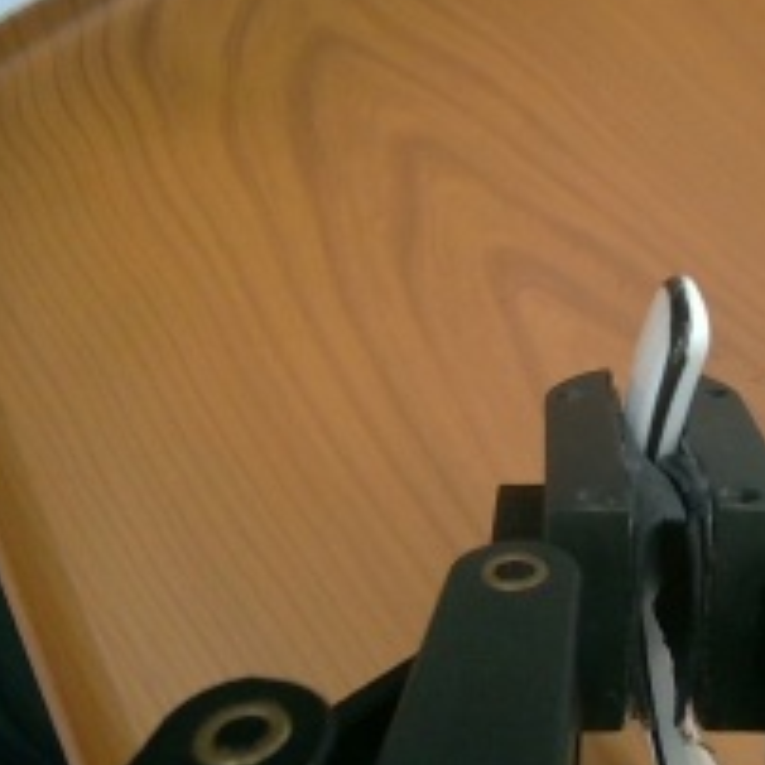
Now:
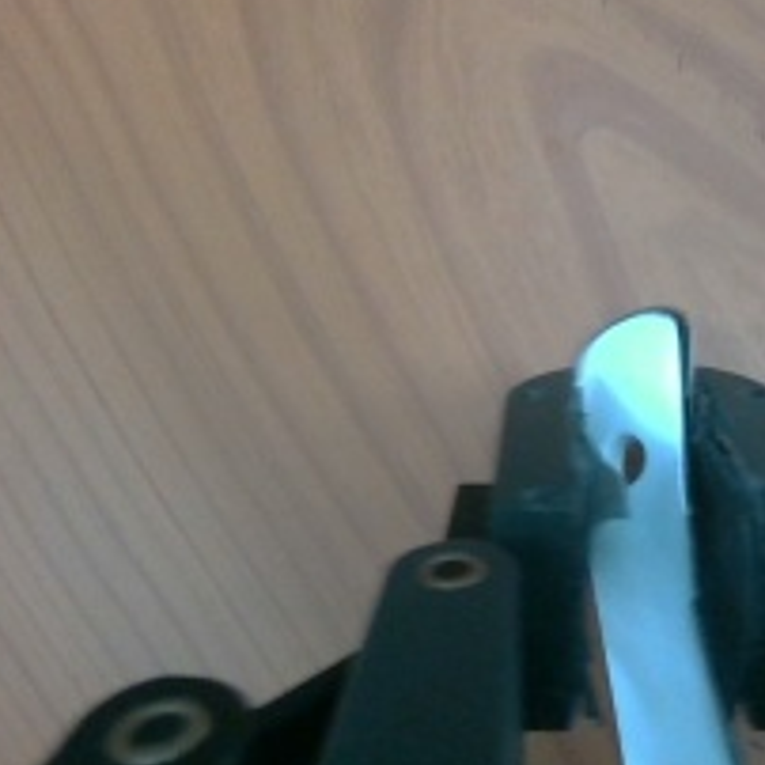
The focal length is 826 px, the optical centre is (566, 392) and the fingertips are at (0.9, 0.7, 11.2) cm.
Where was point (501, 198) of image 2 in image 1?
[472, 332]
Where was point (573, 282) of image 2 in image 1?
[515, 378]
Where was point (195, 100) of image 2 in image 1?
[294, 288]
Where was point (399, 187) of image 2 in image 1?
[412, 329]
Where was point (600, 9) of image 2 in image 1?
[526, 222]
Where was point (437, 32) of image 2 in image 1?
[433, 240]
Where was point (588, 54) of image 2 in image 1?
[521, 247]
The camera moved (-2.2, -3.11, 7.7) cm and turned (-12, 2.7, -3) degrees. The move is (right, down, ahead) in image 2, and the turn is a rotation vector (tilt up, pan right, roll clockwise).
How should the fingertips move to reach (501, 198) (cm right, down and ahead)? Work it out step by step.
Match in image 1: (472, 332)
Lens distortion: small
Without the rotation = (472, 332) rotated by (12, -2.7, 3) degrees = (436, 146)
Disparity in x = 436 - 501 = -65 px
Pixels from centre = 436 - 566 = -130 px
Depth = (focal length * move right - pixels from centre * move ahead) / disparity = (826 * (-2.2) - (-130) * 7.7) / (-65) = (-1817.2 - (-1001)) / (-65) = -816.2 / (-65) = 12.6 cm
Right of the camera = (x - centre x) * depth / focal length = (501 - 566) * 12.6 / 826 = -1.0 cm
Down from the camera = (y - centre y) * depth / focal length = (198 - 392) * 12.6 / 826 = -3.0 cm
Offset = (right, down, depth) - fingertips = (-1.0, -3.0, 12.6) - (0.9, 0.7, 11.2) = (-1.9, -3.7, 1.4) cm
If I closed now, would that point be between the fingertips? no
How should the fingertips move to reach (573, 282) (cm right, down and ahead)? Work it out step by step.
Match in image 1: (515, 378)
Lens distortion: small
Without the rotation = (515, 378) rotated by (12, -2.7, 3) degrees = (479, 198)
Disparity in x = 479 - 573 = -94 px
Pixels from centre = 479 - 566 = -87 px
Depth = (focal length * move right - pixels from centre * move ahead) / disparity = (826 * (-2.2) - (-87) * 7.7) / (-94) = (-1817.2 - (-669.9)) / (-94) = -1147.3 / (-94) = 12.2 cm
Right of the camera = (x - centre x) * depth / focal length = (573 - 566) * 12.2 / 826 = 0.1 cm
Down from the camera = (y - centre y) * depth / focal length = (282 - 392) * 12.2 / 826 = -1.6 cm
Offset = (right, down, depth) - fingertips = (0.1, -1.6, 12.2) - (0.9, 0.7, 11.2) = (-0.8, -2.3, 1.0) cm
If I closed now, would that point be between the fingertips? no
